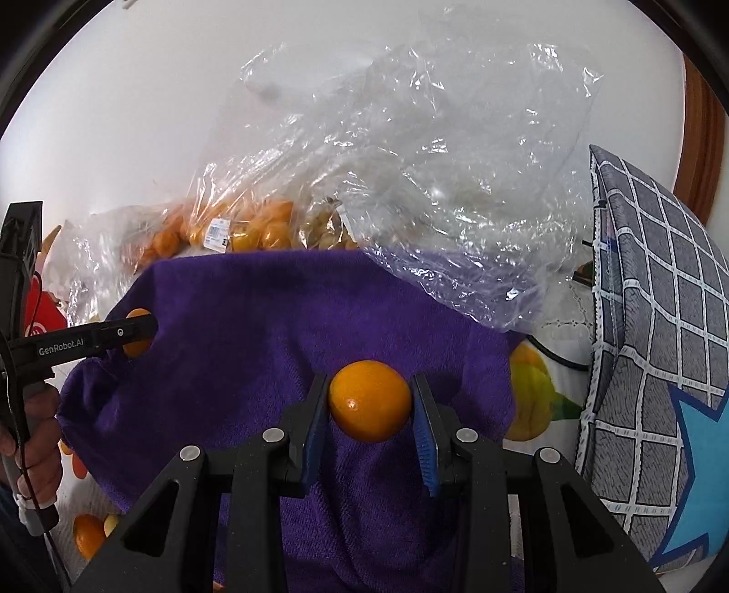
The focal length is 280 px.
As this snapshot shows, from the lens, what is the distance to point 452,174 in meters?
0.173

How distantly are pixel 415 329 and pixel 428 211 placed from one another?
0.082m

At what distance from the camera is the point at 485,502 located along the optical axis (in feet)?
0.164

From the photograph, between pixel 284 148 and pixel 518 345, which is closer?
pixel 518 345

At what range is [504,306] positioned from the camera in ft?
0.441

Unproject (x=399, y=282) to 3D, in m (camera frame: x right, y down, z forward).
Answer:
(0.019, -0.018, 0.176)

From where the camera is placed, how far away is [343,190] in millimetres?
219

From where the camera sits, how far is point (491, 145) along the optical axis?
14.1 cm

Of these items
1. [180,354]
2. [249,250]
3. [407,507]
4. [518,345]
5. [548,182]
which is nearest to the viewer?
[407,507]

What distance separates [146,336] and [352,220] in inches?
7.35

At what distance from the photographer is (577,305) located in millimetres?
172

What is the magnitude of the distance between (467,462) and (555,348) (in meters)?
0.130

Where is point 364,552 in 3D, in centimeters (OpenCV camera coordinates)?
(-0.3, 10.9, 9.2)

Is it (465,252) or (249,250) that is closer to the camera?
(465,252)

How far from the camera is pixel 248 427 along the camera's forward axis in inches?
5.69

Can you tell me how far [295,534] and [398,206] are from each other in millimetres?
212

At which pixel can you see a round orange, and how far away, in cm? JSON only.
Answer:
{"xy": [369, 400], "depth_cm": 10.0}

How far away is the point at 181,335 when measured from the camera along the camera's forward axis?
0.204 meters
